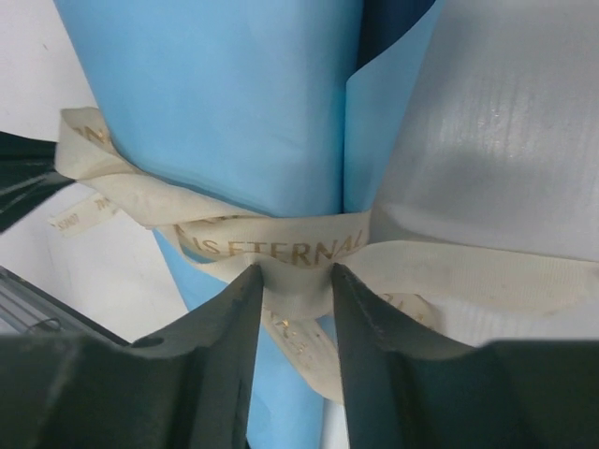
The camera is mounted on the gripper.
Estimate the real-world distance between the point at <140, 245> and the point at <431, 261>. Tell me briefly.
distance from the point at <140, 245> to the point at <431, 261> is roughly 23.1 centimeters
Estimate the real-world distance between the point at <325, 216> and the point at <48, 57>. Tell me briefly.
distance from the point at <325, 216> to the point at <48, 57> is roughly 31.6 centimeters
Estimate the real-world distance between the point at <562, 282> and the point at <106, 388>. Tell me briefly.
distance from the point at <562, 282> to the point at <106, 388> is roughly 15.4 centimeters
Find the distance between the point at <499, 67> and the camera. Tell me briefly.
The range from the camera to the point at <499, 67> is 13.1 centimeters.
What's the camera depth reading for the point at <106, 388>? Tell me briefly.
The camera is separated from the point at <106, 388> by 3.7 centimeters.
